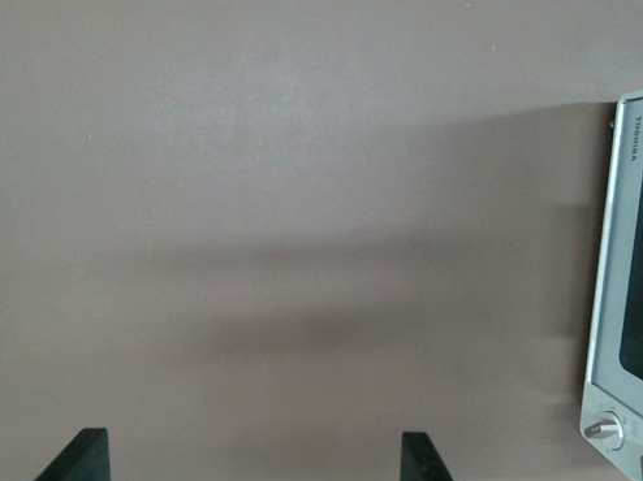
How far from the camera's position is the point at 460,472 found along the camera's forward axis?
583mm

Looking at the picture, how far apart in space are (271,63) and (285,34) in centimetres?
3.1

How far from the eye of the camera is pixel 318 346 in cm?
54.9

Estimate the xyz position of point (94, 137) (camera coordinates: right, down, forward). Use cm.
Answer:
(-23.2, -10.5, 50.2)

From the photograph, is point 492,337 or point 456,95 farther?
point 492,337

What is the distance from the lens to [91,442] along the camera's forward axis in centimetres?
12.3

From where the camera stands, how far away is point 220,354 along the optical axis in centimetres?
54.2

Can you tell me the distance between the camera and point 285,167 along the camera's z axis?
52.2 centimetres

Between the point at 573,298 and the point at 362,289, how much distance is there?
235 mm

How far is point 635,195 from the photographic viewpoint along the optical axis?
1.629ft

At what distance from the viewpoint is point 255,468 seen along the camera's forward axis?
56.3cm

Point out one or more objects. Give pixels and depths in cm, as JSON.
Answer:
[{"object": "oven door", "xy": [605, 274], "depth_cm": 53.0}]

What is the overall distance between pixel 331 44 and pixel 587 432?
0.470 metres

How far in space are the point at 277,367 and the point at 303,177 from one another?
0.210 metres

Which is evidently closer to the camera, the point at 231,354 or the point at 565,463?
the point at 231,354

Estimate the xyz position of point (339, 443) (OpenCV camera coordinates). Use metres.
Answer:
(0.020, 0.234, 0.566)

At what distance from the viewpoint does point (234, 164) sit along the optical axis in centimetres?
51.7

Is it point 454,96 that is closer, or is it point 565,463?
point 454,96
